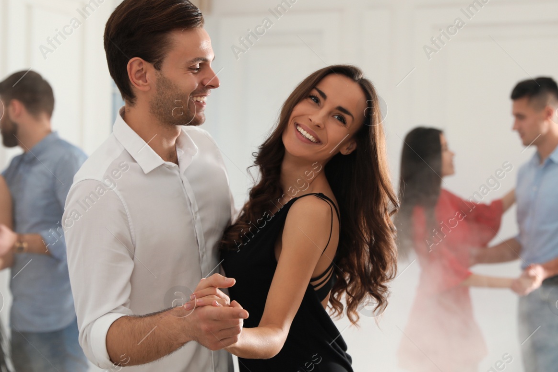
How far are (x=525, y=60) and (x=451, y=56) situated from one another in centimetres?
31

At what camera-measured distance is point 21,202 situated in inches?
93.8

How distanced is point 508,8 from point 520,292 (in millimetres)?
1227

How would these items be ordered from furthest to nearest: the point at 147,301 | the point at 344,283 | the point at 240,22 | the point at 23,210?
the point at 240,22 → the point at 23,210 → the point at 344,283 → the point at 147,301

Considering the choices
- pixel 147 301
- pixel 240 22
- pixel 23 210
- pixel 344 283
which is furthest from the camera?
pixel 240 22

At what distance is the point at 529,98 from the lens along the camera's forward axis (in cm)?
246

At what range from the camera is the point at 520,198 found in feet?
8.02

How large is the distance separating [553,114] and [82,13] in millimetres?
2110

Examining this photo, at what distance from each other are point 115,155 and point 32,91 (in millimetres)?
1421

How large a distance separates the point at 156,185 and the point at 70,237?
0.21m

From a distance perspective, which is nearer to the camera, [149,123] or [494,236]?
[149,123]

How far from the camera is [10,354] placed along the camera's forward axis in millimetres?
2445

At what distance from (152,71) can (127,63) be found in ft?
0.19

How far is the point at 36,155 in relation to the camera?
2.37 metres

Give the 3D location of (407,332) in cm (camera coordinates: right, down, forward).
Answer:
(58, 67, 260)

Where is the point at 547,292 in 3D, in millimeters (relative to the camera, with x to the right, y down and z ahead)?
(1118, 444, 2389)

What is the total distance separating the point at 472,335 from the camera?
2519 millimetres

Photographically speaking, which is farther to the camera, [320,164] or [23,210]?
[23,210]

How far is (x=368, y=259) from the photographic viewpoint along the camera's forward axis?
141 cm

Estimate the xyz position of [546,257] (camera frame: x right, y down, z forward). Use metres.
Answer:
(1.11, 0.29, 2.38)

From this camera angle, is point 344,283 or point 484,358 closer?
point 344,283

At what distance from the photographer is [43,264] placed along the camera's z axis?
7.78 feet

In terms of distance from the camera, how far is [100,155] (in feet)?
4.07
